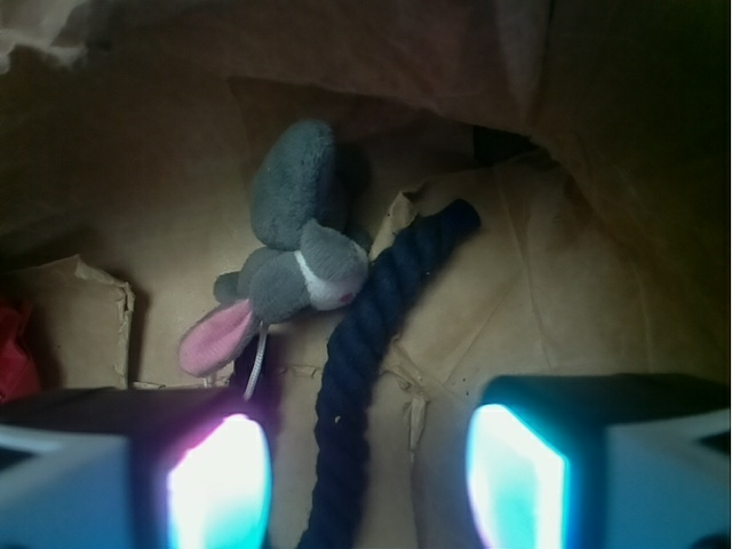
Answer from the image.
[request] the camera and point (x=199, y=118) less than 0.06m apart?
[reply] Nope
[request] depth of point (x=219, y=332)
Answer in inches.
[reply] 4.3in
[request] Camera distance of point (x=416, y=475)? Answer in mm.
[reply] 130mm
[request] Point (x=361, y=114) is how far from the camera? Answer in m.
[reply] 0.138m
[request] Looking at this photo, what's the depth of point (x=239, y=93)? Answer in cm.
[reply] 12.5cm
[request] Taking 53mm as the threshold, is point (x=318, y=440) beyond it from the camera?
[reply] Yep
